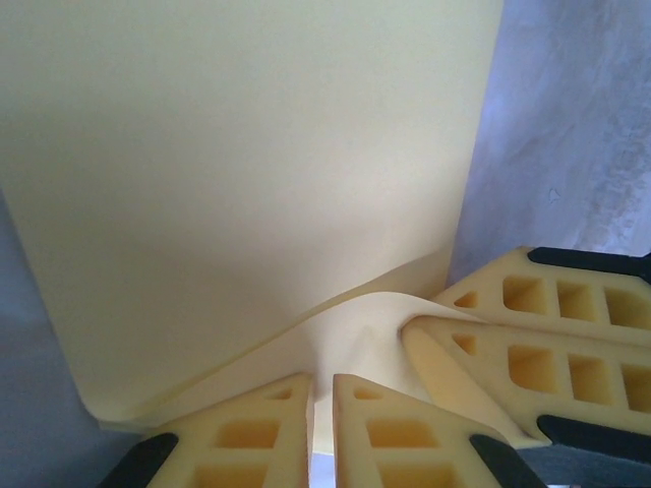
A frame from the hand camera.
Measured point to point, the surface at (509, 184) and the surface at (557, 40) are 48 mm apart.
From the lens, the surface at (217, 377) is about 73 mm away.
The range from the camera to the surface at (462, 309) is 103 mm.
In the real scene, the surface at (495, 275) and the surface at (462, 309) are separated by 15 mm, point to point.
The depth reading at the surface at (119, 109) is 49 mm.
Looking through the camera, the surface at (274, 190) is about 69 mm away.
